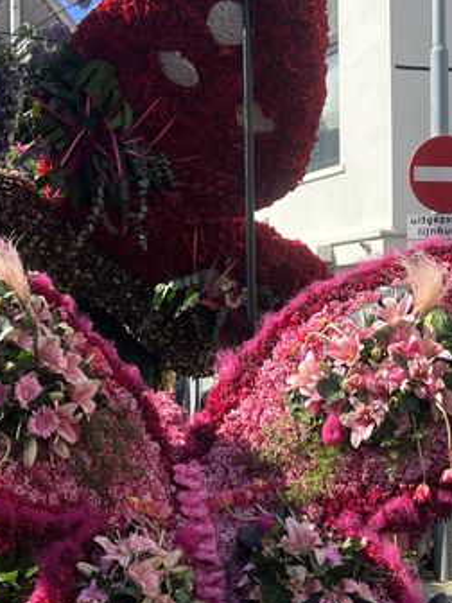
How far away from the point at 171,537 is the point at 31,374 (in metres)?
0.61

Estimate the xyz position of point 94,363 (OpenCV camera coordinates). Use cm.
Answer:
(-38, 18, 331)

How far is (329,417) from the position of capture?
3.47 metres

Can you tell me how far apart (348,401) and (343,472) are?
21cm

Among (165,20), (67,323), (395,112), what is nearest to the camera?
(67,323)

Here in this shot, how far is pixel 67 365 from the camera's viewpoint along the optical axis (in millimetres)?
3149

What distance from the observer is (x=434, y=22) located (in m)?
10.0

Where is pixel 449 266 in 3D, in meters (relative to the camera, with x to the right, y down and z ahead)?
(0.70, -0.11, 3.69)

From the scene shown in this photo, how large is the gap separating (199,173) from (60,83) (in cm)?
68

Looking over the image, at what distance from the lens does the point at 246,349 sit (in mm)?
3835

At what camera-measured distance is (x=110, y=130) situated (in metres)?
4.63

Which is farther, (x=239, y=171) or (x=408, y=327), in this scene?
(x=239, y=171)

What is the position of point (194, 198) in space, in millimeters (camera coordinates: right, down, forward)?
(-132, -431, 4849)

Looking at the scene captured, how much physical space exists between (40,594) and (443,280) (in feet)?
5.21

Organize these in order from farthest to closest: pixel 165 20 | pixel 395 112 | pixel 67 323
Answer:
pixel 395 112 > pixel 165 20 > pixel 67 323

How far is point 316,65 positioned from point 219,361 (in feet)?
4.97

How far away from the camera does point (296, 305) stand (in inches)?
151

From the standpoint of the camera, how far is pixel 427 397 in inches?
132

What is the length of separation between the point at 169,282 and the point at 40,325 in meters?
1.74

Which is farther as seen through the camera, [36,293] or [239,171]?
[239,171]

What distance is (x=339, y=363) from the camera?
3.50 metres

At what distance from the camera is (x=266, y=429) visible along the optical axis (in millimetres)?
3602

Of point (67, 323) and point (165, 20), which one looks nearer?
point (67, 323)
